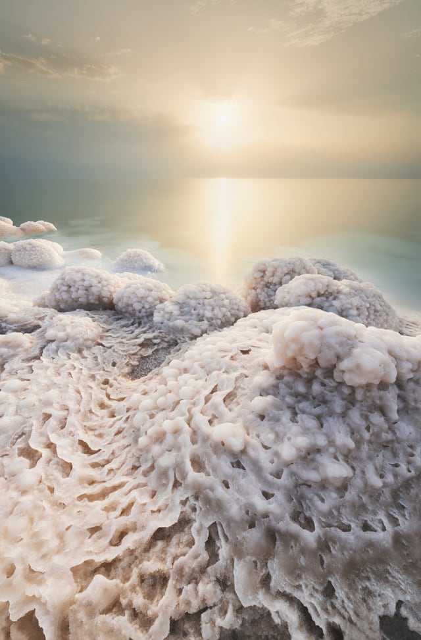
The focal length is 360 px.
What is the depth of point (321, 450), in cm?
88.6
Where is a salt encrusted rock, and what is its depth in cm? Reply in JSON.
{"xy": [339, 300], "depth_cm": 160.5}
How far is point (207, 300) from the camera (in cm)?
166.8
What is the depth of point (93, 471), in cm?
96.4
